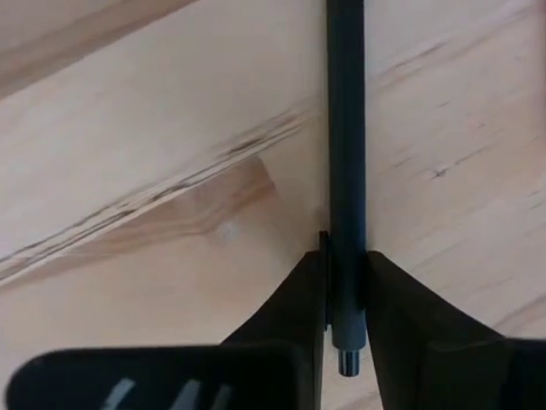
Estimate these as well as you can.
How far into the scene is the spot at 391,72, counting from the camera, in cm? Just the number. 9.1
Guess how far the spot at 15,301 is from the lens. I need it in cm. Just the number. 10.4
Estimate, in the real 3D scene, the distance from the spot at 83,156 to the spot at 15,301. I need it in cm. Just the number. 4.3
Depth to the spot at 342,183, please. I need it in cm. Just the number. 9.4
